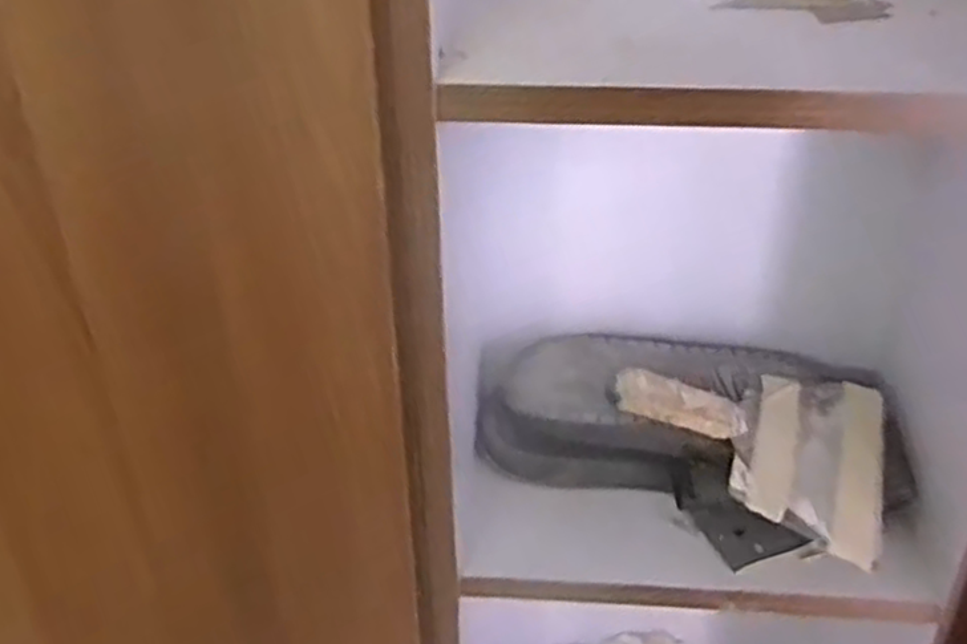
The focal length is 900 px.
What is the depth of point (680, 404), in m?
0.634
